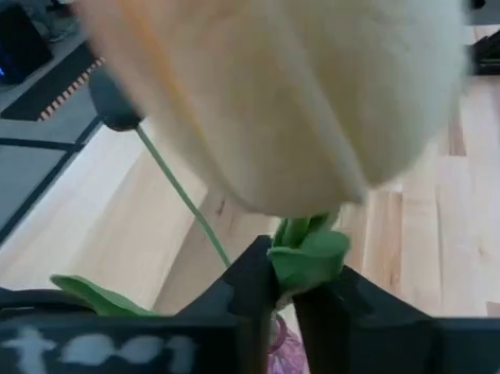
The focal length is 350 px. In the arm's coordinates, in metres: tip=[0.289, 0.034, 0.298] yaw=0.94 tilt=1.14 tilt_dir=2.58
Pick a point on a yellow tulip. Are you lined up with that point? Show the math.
Yellow tulip: pixel (296, 89)
Where the gripper would land, going straight down: below the image
Error right in the image ~ 0.008 m
Error up in the image ~ -0.010 m, ignoring height (the point only appears above the landing spot because of the viewpoint)
Image right, in the arm's axes = (cos(yaw), sin(yaw)) = (cos(0.94), sin(0.94)) = (0.590, 0.808)
Image up, in the arm's axes = (-sin(yaw), cos(yaw)) = (-0.808, 0.590)
Move = error right * image right + error up * image up = 0.008 * (0.590, 0.808) + (-0.010) * (-0.808, 0.590) = (0.013, 0.001) m
Goal = tip + move = (0.289, 0.034) + (0.013, 0.001) = (0.302, 0.035) m
Length of the move = sqrt(0.013**2 + 0.001**2) = 0.013 m
Lined up (within 0.02 m)? 0.013 < 0.02, so yes
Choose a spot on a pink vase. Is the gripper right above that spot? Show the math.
Pink vase: pixel (287, 359)
Where the gripper would land, going straight down: below the image
Error right in the image ~ -0.015 m
Error up in the image ~ 0.053 m
Image right, in the arm's axes = (cos(yaw), sin(yaw)) = (cos(0.94), sin(0.94)) = (0.590, 0.808)
Image up, in the arm's axes = (-sin(yaw), cos(yaw)) = (-0.808, 0.590)
Move = error right * image right + error up * image up = -0.015 * (0.590, 0.808) + 0.053 * (-0.808, 0.590) = (-0.052, 0.019) m
Goal = tip + move = (0.289, 0.034) + (-0.052, 0.019) = (0.237, 0.053) m
Length of the move = sqrt((-0.052)**2 + 0.019**2) = 0.055 m
Lined up (within 0.02 m)? 0.055 >= 0.02, so no
